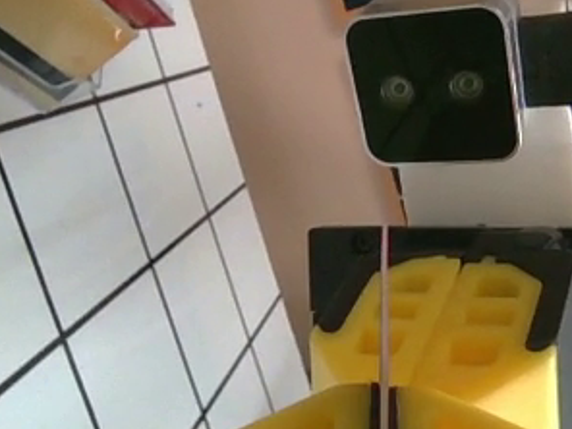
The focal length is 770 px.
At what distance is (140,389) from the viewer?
16.77 inches

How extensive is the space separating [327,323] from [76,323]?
0.249 meters

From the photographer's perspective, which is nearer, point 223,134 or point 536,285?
point 536,285

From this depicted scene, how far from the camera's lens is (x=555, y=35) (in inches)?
7.26

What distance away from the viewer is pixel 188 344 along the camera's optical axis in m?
0.488

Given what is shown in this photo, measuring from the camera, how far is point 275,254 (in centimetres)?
71.5

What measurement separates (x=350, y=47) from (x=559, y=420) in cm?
10.1

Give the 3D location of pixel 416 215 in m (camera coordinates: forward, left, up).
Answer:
(0.217, -0.038, 0.000)

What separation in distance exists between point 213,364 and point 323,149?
24.1 centimetres

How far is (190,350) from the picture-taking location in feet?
1.607

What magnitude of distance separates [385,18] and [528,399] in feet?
0.316

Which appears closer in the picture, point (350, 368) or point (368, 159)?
point (350, 368)

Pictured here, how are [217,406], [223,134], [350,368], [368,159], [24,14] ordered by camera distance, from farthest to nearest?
[368,159] > [223,134] > [217,406] > [24,14] > [350,368]

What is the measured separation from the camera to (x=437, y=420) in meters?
0.082

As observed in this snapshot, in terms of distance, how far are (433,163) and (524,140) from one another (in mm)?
25

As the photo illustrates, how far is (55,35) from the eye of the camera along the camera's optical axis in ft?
1.182

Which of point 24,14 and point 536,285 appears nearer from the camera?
point 536,285

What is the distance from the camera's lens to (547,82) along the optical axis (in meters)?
0.189

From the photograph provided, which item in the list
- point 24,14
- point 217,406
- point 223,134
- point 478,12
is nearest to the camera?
point 478,12

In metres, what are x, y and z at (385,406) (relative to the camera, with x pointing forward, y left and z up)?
(0.085, -0.011, -0.021)

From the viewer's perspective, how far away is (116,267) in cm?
43.1

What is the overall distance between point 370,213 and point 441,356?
544 mm

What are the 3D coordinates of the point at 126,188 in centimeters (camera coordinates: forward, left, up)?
(45.7, 9.1, 1.6)
